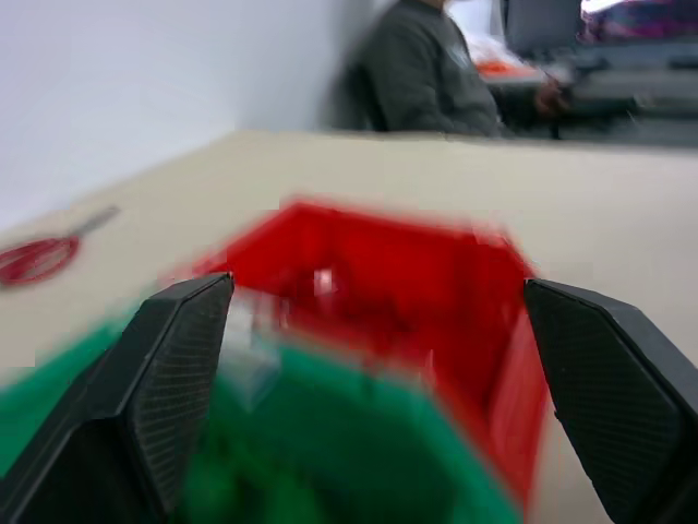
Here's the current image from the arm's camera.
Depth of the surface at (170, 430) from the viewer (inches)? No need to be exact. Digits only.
3
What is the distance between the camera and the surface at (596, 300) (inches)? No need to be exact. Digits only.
3
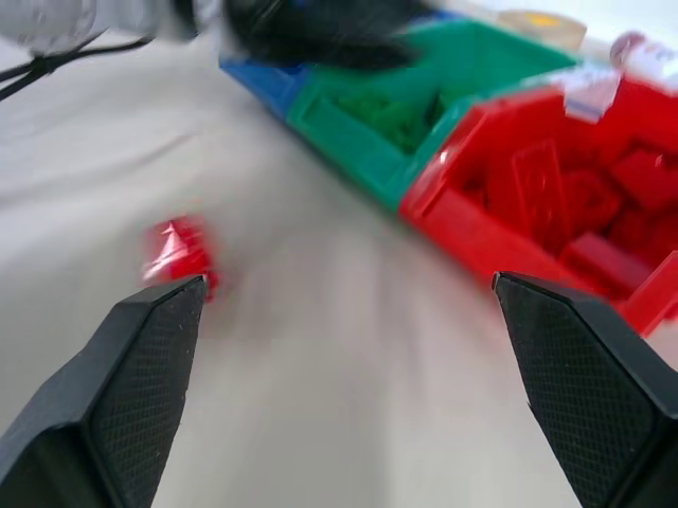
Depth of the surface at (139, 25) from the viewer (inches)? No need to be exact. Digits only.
8
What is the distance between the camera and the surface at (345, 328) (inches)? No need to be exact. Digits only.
8
